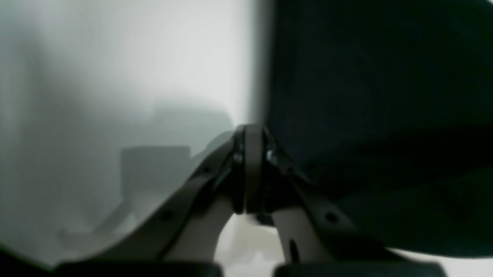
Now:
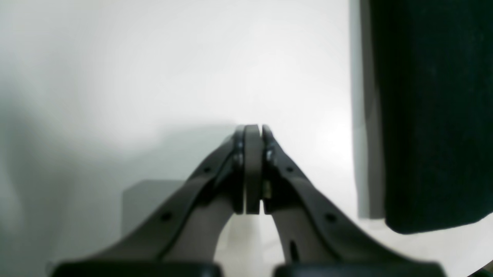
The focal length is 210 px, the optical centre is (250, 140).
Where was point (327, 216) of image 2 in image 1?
on the gripper
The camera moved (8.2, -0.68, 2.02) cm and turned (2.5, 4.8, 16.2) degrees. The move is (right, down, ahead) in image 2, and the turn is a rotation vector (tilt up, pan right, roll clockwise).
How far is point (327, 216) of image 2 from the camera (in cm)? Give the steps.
Same point in image 1: it moves with the camera, so can't triangulate
Estimated depth ≈ 6.5 cm
